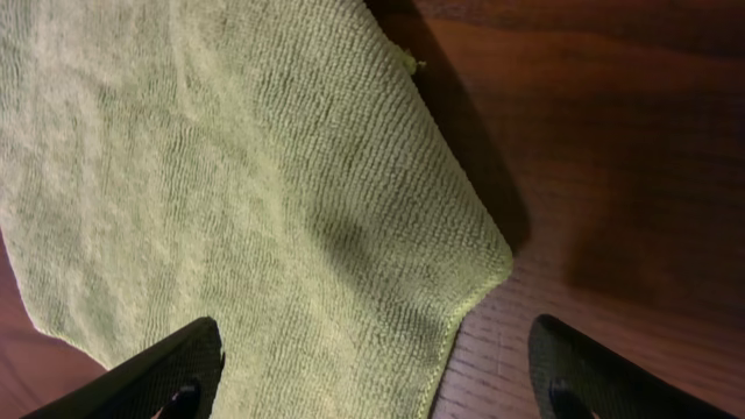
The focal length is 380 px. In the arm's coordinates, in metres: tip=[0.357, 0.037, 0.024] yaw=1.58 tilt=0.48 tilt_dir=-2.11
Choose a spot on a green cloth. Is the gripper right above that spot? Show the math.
Green cloth: at (236, 186)
Where the gripper would land: (400, 307)
Error right in the picture ≈ -0.074 m
Error up in the picture ≈ 0.032 m
Picture right, in the arm's axes = (cos(yaw), sin(yaw)) = (cos(1.58), sin(1.58)) = (-0.009, 1.000)
Picture up, in the arm's axes = (-sin(yaw), cos(yaw)) = (-1.000, -0.009)
Move = error right * picture right + error up * picture up = -0.074 * (-0.009, 1.000) + 0.032 * (-1.000, -0.009) = (-0.031, -0.074) m
New position = tip + move = (0.357, 0.037) + (-0.031, -0.074) = (0.326, -0.037) m
Length of the move = sqrt((-0.031)^2 + (-0.074)^2) = 0.080 m
Lined up (within 0.02 m)? 0.080 >= 0.02, so no
